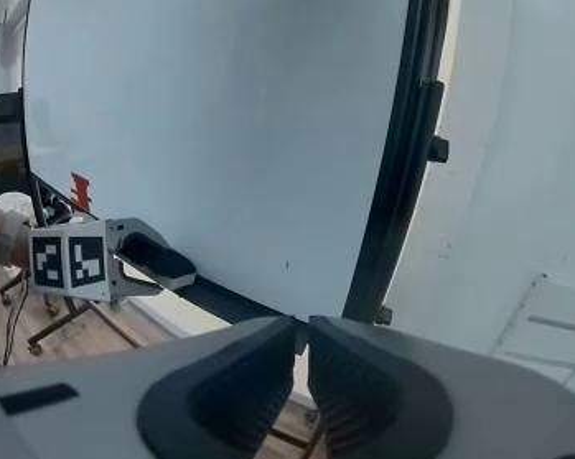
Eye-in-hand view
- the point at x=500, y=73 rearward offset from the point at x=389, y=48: 14.4 centimetres
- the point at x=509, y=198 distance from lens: 40.0 centimetres
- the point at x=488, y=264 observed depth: 46.8 centimetres
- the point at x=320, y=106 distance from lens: 22.2 centimetres
